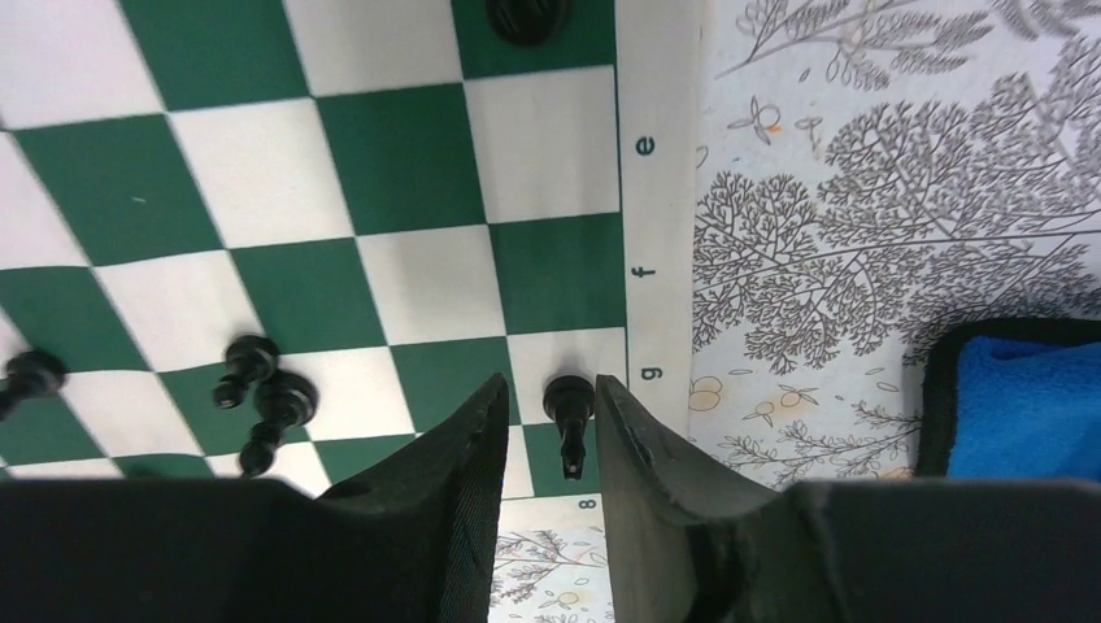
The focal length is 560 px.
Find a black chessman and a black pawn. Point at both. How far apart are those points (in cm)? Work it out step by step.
Black chessman: pixel (249, 353), depth ≈ 16.7 cm
Black pawn: pixel (568, 396), depth ≈ 17.9 cm
Difference across the image ≈ 9.7 cm
Depth difference = 17.9 - 16.7 = 1.2 cm
Total distance = √(difference across the image² + depth difference²) = √(9.7² + 1.2²) = 9.8 cm
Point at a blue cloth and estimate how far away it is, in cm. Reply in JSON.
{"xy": [1030, 383], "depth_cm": 15.3}
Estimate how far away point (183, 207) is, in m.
0.148
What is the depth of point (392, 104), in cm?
13.6
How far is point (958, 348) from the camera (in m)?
0.165
